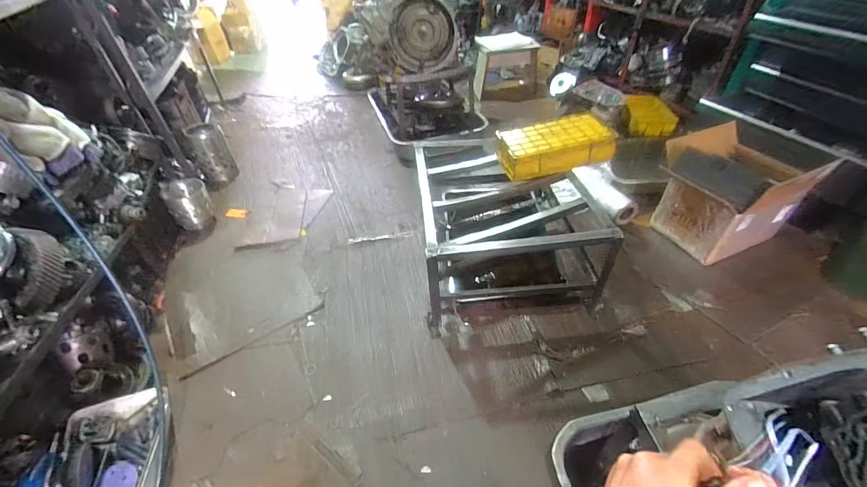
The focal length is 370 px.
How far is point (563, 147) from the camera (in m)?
1.18
